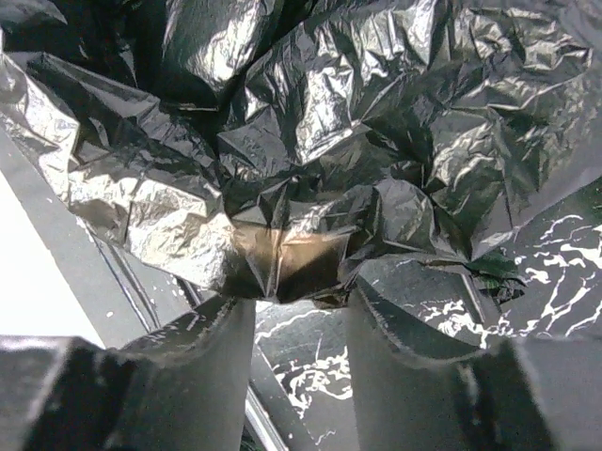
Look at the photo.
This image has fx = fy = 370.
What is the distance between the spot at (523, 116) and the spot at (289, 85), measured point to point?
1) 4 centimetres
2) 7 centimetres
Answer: 2) 7 centimetres
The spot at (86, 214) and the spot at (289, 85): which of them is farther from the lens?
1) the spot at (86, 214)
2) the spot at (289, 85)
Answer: 2) the spot at (289, 85)
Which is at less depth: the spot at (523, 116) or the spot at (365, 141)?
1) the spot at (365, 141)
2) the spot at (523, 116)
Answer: 2) the spot at (523, 116)
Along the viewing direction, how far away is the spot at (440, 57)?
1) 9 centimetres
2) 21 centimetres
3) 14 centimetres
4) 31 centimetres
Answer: 1) 9 centimetres
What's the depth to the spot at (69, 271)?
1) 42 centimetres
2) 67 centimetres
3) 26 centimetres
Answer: 1) 42 centimetres
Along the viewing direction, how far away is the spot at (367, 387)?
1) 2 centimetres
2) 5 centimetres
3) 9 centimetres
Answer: 3) 9 centimetres
